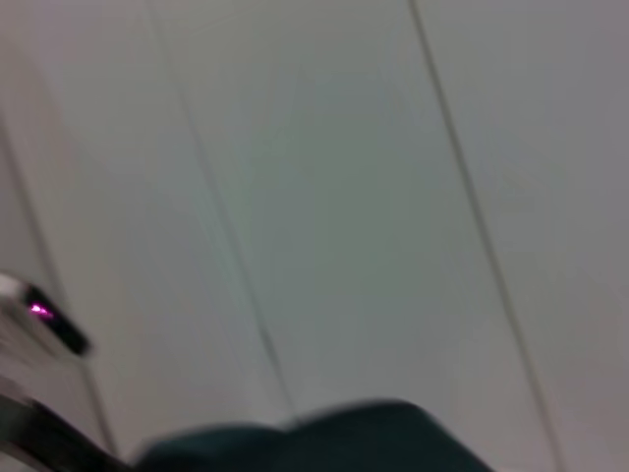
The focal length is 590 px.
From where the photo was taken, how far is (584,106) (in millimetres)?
429

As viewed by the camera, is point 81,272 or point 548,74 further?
point 81,272

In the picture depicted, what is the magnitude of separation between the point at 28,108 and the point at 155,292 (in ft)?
1.56

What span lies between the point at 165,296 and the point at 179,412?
0.27 metres

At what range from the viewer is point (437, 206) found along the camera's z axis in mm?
546

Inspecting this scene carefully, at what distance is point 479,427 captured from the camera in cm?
61.4

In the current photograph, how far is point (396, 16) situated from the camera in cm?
50.6

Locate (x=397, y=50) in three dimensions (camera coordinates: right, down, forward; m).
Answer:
(0.066, -0.162, 0.517)

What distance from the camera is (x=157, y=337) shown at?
1.10 m

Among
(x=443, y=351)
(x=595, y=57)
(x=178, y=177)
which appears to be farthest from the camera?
(x=178, y=177)

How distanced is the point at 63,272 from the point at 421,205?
3.516 ft

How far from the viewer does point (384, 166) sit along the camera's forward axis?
0.57 metres

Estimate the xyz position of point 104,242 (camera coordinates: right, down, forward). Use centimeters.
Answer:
(-40.7, 0.9, 112.5)

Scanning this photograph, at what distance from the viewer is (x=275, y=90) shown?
0.64 meters

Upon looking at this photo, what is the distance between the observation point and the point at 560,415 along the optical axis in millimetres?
537

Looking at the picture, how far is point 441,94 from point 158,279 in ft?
2.16

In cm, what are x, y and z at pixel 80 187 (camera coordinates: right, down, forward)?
(-45.0, -9.4, 112.1)

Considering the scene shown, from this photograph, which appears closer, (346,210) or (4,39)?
(346,210)

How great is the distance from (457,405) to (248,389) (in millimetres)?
403

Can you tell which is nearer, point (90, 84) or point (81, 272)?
point (90, 84)

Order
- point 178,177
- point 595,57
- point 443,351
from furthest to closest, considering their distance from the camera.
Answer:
1. point 178,177
2. point 443,351
3. point 595,57

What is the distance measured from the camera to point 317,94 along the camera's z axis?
60.1 centimetres

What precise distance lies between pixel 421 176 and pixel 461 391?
0.23 metres
